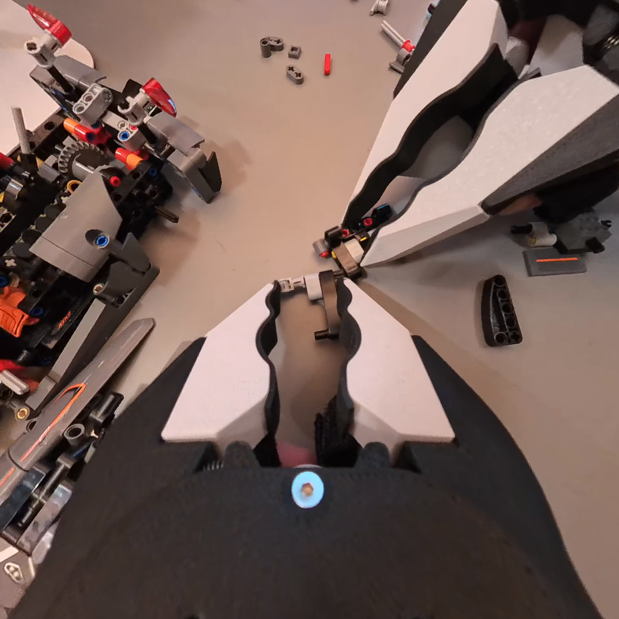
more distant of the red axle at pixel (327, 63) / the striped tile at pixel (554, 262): red axle
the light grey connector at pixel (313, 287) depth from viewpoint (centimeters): 15
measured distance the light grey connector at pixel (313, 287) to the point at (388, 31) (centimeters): 21
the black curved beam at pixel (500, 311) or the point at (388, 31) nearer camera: black curved beam at pixel (500, 311)
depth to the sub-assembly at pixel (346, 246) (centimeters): 15
